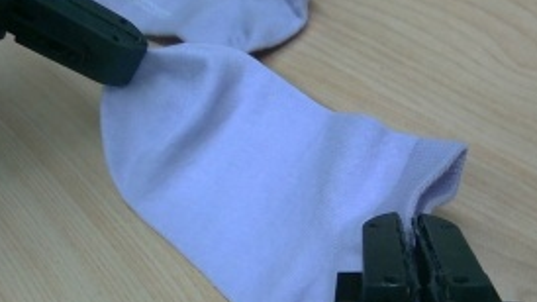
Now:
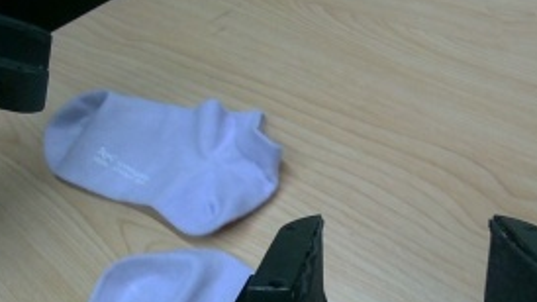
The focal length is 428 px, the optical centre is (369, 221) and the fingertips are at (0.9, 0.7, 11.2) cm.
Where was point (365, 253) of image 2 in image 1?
[395, 86]
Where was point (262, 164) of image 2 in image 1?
out of view
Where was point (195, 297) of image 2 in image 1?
[218, 103]
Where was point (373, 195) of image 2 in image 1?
[406, 33]
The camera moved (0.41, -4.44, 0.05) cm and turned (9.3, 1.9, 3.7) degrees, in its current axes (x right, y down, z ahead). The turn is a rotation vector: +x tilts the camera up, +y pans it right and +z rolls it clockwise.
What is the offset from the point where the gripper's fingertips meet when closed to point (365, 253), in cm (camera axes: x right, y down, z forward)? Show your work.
Same point in image 1: (395, 86)
Lens distortion: small
Without the rotation = (395, 86) rotated by (-9.3, -1.9, -3.7) degrees = (374, 158)
Disparity in y = 158 - 253 = -95 px
Pixels from centre = 158 - 221 = -63 px
Depth = (focal length * move down - pixels from centre * move ahead) / disparity = (428 * (-4.44) - (-63) * 0.05) / (-95) = (-1900.32 - (-3.15)) / (-95) = -1897.17 / (-95) = 20.0 cm
Right of the camera = (x - centre x) * depth / focal length = (365 - 369) * 20.0 / 428 = -0.2 cm
Down from the camera = (y - centre y) * depth / focal length = (253 - 221) * 20.0 / 428 = 1.5 cm
From the fingertips = (right, down, depth) - fingertips = (-0.2, 1.5, 20.0) - (0.9, 0.7, 11.2) = (-1.1, 0.8, 8.8) cm
If I closed now, would that point be between the fingertips? no
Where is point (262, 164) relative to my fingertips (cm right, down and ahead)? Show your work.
Same point in image 1: out of view, so can't triangulate
Depth ≈ 23.6 cm
Right of the camera = (x - centre x) * depth / focal length = (262 - 369) * 23.6 / 428 = -5.9 cm
Down from the camera = (y - centre y) * depth / focal length = (164 - 221) * 23.6 / 428 = -3.1 cm
From the fingertips = (right, down, depth) - fingertips = (-5.9, -3.1, 23.6) - (0.9, 0.7, 11.2) = (-6.8, -3.8, 12.4) cm
If I closed now, would that point be between the fingertips? no
